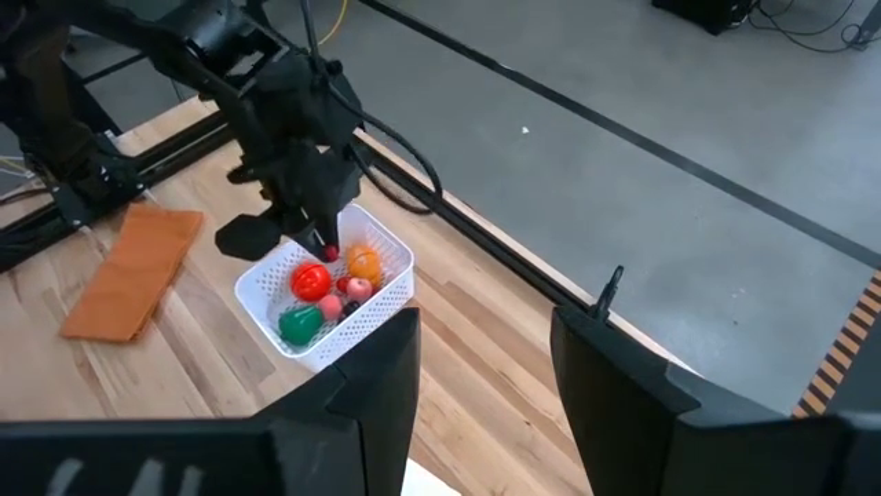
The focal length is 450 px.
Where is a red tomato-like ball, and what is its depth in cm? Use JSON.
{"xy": [310, 277], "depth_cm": 59.7}
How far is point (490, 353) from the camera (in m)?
0.574
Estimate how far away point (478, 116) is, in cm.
217.6
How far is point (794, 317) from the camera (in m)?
1.520
